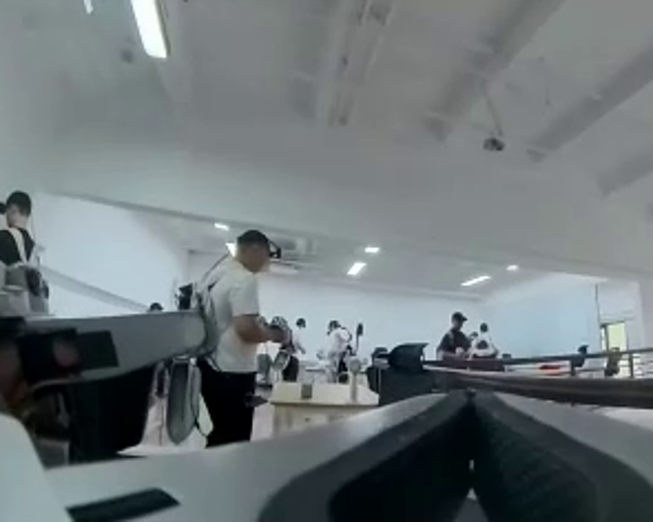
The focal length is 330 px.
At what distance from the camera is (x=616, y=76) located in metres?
2.093

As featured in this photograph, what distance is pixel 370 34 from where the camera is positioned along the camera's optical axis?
241.6 cm

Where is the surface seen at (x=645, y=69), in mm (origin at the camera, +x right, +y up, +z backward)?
(2807, 1857, -1839)

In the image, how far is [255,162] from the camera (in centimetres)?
363.7

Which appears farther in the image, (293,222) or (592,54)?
(293,222)

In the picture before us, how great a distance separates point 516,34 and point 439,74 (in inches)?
34.41

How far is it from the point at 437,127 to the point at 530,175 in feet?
4.978

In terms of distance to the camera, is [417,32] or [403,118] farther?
[403,118]

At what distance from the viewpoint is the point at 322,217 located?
11.757ft

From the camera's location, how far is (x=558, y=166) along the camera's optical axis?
3.634m

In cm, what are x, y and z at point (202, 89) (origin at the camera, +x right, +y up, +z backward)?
(-144.2, 177.9, -356.4)

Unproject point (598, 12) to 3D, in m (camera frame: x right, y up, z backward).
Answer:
(1.979, 2.061, -1.628)

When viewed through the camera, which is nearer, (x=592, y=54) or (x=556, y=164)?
(x=592, y=54)

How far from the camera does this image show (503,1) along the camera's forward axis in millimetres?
1903

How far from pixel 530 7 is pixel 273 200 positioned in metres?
2.981

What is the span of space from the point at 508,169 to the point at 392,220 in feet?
5.790

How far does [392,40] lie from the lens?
102.44 inches

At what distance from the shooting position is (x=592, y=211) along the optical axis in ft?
12.203

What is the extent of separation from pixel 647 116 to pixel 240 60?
4.412 meters

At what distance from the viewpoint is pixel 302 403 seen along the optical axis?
7.386ft

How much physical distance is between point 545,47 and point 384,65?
5.054 ft
